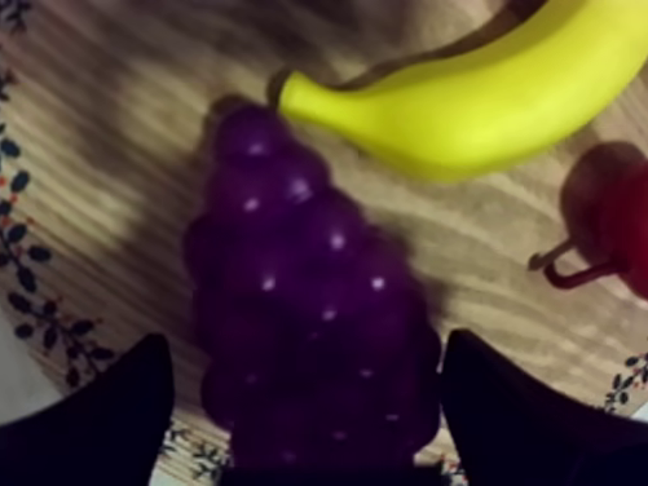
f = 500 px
In this photo, of point (84,250) and the yellow toy banana located at (496,97), the more distant one is point (84,250).
The actual distance between point (84,250) and the yellow toy banana located at (496,97) is close to 13 cm.
Point (45,310) has a depth from the camera of 15 cm.
In camera coordinates, point (265,118) has a depth of 12 cm.
Point (439,295) sits 17 cm from the camera.
From the lens, point (591,225) is about 17 cm away.
In camera coordinates, point (430,107) has a depth of 13 cm.
